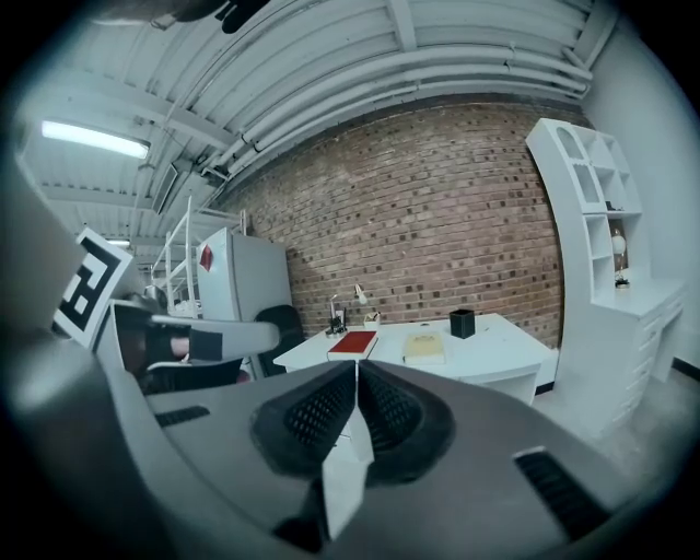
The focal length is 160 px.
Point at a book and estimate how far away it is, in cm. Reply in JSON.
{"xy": [356, 345], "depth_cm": 72.3}
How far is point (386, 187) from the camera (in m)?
1.083
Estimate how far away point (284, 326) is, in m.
1.109
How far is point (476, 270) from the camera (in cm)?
91.5
